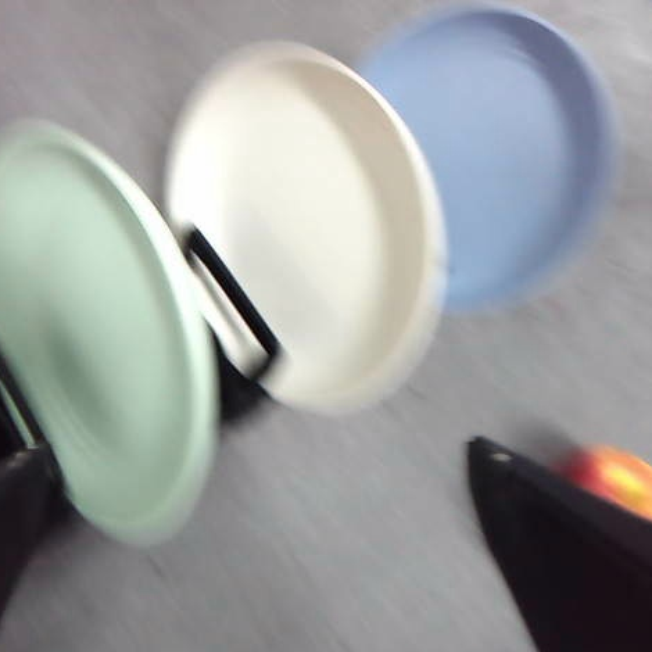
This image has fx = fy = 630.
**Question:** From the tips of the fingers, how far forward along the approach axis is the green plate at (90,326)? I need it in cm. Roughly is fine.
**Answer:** roughly 18 centimetres

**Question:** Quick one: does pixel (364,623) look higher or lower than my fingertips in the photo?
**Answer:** lower

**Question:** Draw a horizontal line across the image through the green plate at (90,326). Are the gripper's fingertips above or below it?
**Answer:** below

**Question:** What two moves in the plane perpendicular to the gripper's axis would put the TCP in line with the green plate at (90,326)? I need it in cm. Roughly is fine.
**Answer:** 9 centimetres to the left; 4 centimetres down

